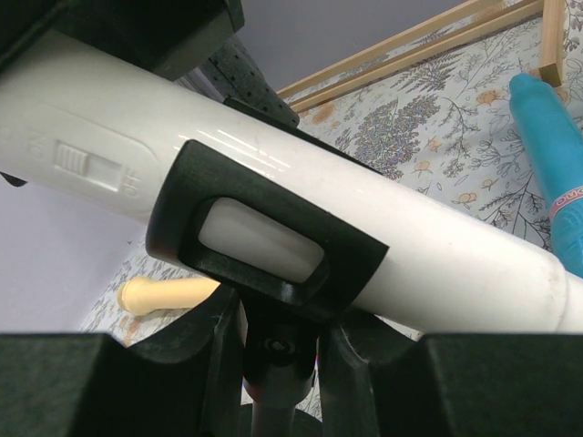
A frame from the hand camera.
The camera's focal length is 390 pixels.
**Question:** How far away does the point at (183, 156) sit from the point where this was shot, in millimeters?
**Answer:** 74mm

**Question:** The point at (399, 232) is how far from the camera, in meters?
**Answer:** 0.083m

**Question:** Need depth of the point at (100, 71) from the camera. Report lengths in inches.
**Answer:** 3.1in

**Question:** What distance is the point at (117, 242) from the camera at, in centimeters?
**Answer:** 72.2cm

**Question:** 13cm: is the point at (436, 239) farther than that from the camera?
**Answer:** no

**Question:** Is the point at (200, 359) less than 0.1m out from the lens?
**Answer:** yes

